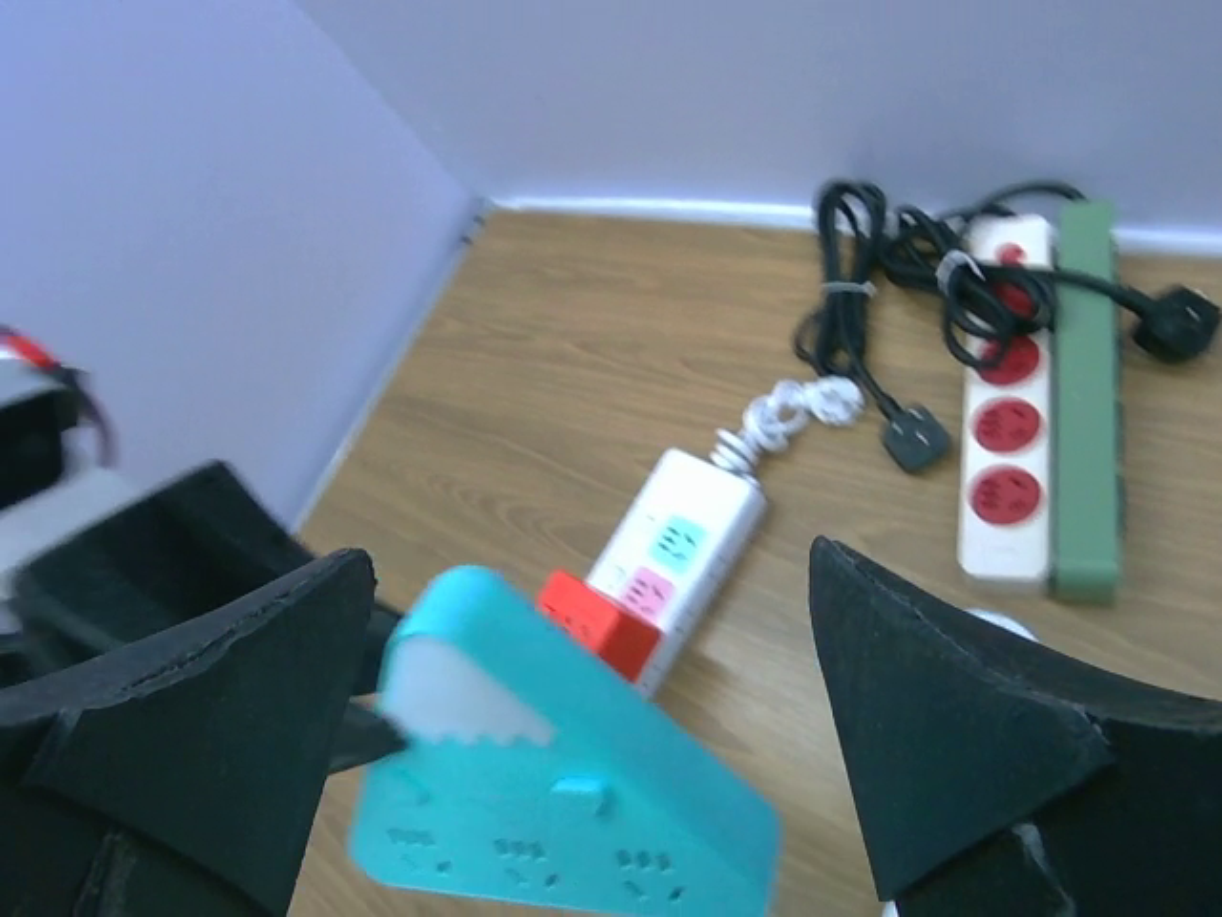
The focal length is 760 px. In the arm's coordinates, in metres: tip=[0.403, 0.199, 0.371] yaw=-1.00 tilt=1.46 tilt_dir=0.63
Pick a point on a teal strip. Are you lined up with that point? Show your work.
Teal strip: at (573, 812)
Spot straight below the gripper: (908, 803)
Error right in the image ≈ -0.051 m
Error up in the image ≈ -0.033 m
Image right, in the arm's axes = (cos(yaw), sin(yaw)) = (cos(-1.00), sin(-1.00)) = (0.540, -0.841)
Image up, in the arm's axes = (-sin(yaw), cos(yaw)) = (0.841, 0.540)
Move = error right · image right + error up · image up = -0.051 · (0.540, -0.841) + (-0.033) · (0.841, 0.540) = (-0.055, 0.025) m
Target = tip + move = (0.403, 0.199) + (-0.055, 0.025) = (0.348, 0.224) m
Distance to move = √((-0.055)² + 0.025²) = 0.060 m
Lined up (within 0.02 m)? 0.060 ≥ 0.02, so no
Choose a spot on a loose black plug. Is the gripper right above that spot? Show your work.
Loose black plug: at (917, 434)
Spot straight below the gripper: (908, 803)
Error right in the image ≈ 0.054 m
Error up in the image ≈ 0.206 m
Image right, in the arm's axes = (cos(yaw), sin(yaw)) = (cos(-1.00), sin(-1.00)) = (0.540, -0.841)
Image up, in the arm's axes = (-sin(yaw), cos(yaw)) = (0.841, 0.540)
Move = error right · image right + error up · image up = 0.054 · (0.540, -0.841) + 0.206 · (0.841, 0.540) = (0.202, 0.066) m
Target = tip + move = (0.403, 0.199) + (0.202, 0.066) = (0.605, 0.265) m
Distance to move = √(0.202² + 0.066²) = 0.213 m
Lined up (within 0.02 m)? 0.213 ≥ 0.02, so no
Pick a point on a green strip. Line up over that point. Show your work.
Green strip: at (1085, 421)
Spot straight below the gripper: (908, 803)
Error right in the image ≈ 0.139 m
Error up in the image ≈ 0.172 m
Image right, in the arm's axes = (cos(yaw), sin(yaw)) = (cos(-1.00), sin(-1.00)) = (0.540, -0.841)
Image up, in the arm's axes = (-sin(yaw), cos(yaw)) = (0.841, 0.540)
Move = error right · image right + error up · image up = 0.139 · (0.540, -0.841) + 0.172 · (0.841, 0.540) = (0.220, -0.024) m
Target = tip + move = (0.403, 0.199) + (0.220, -0.024) = (0.623, 0.175) m
Distance to move = √(0.220² + (-0.024)²) = 0.221 m
Lined up to begin with (within 0.02 m)? 0.221 ≥ 0.02, so no
